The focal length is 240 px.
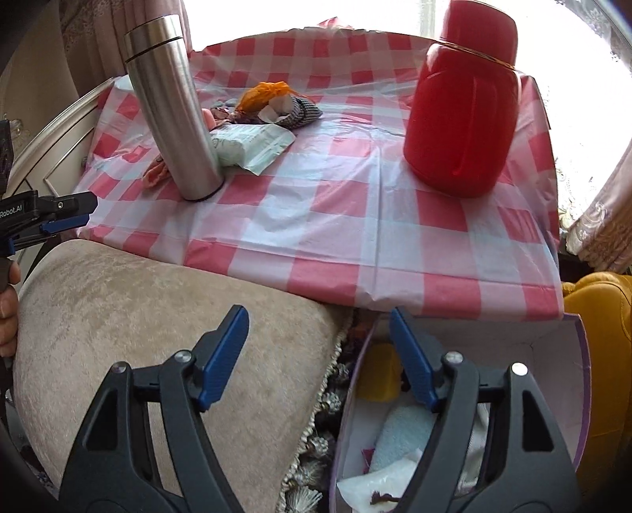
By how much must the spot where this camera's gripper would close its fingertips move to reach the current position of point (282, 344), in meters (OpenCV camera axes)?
(-0.025, 0.026, 0.015)

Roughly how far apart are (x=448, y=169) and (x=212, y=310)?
25.2 cm

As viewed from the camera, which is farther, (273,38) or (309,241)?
(273,38)

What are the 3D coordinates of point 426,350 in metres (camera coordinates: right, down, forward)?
(0.039, 0.038, 0.077)

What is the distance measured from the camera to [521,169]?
245mm

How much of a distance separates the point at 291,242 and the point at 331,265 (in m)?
0.04

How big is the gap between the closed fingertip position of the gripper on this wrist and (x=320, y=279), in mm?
68

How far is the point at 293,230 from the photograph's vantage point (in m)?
0.23

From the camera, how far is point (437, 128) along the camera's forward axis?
0.20 metres

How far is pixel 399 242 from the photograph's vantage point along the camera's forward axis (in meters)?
0.21

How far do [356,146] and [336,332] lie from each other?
0.25 meters

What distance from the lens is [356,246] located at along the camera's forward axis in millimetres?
214

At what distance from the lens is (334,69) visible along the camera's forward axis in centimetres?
50.0

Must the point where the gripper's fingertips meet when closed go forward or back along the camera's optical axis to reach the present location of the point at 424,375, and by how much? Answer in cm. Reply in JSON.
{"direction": "back", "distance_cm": 6.1}

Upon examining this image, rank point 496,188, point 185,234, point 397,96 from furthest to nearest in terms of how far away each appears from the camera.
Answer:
point 397,96 → point 496,188 → point 185,234

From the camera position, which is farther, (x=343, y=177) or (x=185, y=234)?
(x=343, y=177)

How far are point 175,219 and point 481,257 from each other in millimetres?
334

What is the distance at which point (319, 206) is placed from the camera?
247 mm

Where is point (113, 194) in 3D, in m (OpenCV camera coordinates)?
(-0.367, -0.091, 0.311)

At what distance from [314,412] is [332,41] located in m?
0.71

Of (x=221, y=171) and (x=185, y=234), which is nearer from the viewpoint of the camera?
(x=185, y=234)

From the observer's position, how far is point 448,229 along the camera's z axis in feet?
0.72

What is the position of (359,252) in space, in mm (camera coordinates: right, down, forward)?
(35, 6, 210)

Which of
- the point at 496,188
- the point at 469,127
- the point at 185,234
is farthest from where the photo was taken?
the point at 496,188

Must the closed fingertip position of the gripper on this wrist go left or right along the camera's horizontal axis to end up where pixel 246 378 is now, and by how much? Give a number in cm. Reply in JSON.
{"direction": "left", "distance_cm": 4.2}

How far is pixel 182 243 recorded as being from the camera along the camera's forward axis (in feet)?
0.74

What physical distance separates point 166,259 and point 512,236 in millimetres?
375
